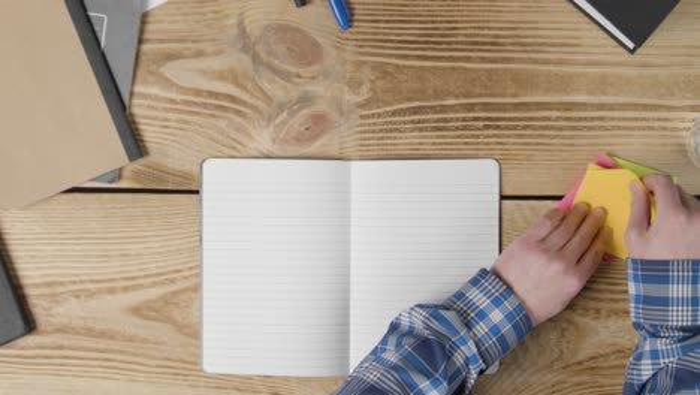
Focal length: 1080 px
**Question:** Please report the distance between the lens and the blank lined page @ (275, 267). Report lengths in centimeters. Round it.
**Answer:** about 105 cm

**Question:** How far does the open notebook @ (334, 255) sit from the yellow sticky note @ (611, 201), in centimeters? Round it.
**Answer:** about 27 cm

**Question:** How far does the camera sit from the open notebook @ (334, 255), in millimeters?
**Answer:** about 1050 mm

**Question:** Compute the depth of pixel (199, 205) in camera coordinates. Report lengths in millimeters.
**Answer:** about 1061 mm

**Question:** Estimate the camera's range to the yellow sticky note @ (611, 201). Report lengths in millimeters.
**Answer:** about 1025 mm

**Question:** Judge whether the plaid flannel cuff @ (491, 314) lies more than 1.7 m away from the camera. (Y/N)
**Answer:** N

